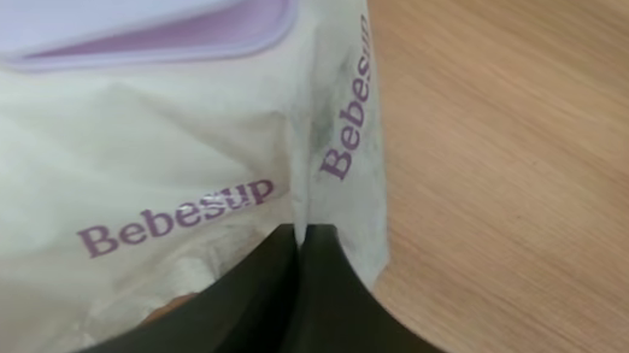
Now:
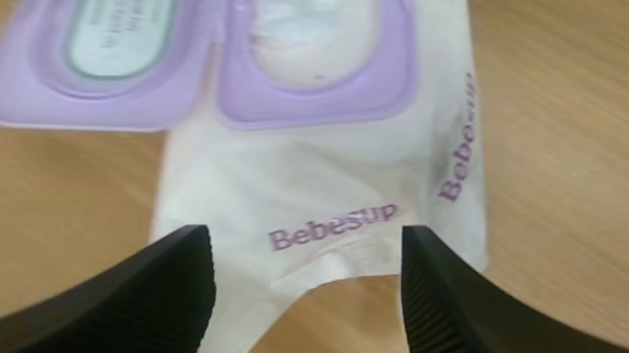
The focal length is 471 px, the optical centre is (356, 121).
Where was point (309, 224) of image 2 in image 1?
[143, 215]
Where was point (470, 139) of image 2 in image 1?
[363, 97]
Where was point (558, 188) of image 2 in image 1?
[468, 169]
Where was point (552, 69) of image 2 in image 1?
[458, 40]
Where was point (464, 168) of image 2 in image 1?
[355, 133]
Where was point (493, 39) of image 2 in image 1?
[393, 6]
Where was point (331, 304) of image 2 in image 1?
hidden
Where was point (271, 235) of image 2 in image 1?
[83, 235]
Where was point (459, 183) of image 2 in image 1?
[349, 154]
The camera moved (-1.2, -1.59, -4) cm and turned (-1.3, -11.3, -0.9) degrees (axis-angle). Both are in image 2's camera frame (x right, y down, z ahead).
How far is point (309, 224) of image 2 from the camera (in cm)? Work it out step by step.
Match in image 1: (143, 215)
Lens distortion: small
Corrected for the turn = (143, 215) rotated by (1.3, 11.3, 0.9) degrees = (246, 196)
Disparity in x = 246 - 309 = -63 px
Pixels from centre = 246 - 356 = -110 px
Depth = (focal length × move right - pixels from centre × move ahead) / disparity = (471 × (-1.2) - (-110) × (-4)) / (-63) = (-565.2 - 440) / (-63) = -1005.2 / (-63) = 16.0 cm
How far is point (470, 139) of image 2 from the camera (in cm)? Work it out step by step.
Match in image 1: (363, 97)
Lens distortion: small
Corrected for the turn = (363, 97) rotated by (1.3, 11.3, 0.9) degrees = (458, 86)
Disparity in y = 86 - 139 = -53 px
Pixels from centre = 86 - 121 = -35 px
Depth = (focal length × move down - pixels from centre × move ahead) / disparity = (471 × (-1.59) - (-35) × (-4)) / (-53) = (-748.89 - 140) / (-53) = -888.89 / (-53) = 16.8 cm
